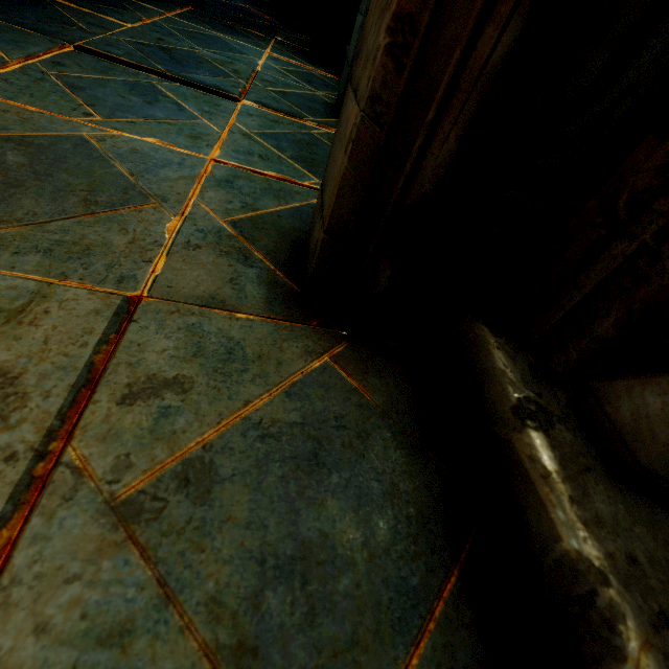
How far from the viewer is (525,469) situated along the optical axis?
2.20 feet

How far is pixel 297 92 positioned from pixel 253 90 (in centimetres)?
54

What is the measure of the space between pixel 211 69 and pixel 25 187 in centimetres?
229

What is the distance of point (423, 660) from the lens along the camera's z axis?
630 mm

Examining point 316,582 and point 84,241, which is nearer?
point 316,582

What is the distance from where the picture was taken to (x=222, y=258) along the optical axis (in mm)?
1263

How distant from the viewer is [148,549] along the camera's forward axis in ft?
2.03

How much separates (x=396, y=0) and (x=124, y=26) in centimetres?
358

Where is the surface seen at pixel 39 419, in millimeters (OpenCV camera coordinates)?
(-621, 179, 704)

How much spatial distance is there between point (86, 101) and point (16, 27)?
103 cm

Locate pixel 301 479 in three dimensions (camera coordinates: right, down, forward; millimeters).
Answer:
(-77, 339, 784)

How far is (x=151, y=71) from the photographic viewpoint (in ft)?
7.71

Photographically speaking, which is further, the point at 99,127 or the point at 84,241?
the point at 99,127

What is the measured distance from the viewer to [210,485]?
0.72m

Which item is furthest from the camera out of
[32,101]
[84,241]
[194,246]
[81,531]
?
[32,101]

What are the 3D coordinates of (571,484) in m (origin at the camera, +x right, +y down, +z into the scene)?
(0.46, 0.29, 0.65)

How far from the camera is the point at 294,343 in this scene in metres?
1.06

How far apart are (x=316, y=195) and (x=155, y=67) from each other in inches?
67.8

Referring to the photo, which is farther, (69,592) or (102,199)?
(102,199)

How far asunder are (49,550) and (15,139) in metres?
1.61

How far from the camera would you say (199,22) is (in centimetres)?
399

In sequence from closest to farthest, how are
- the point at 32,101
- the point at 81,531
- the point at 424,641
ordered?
1. the point at 81,531
2. the point at 424,641
3. the point at 32,101

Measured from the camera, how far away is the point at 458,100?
26.3 inches
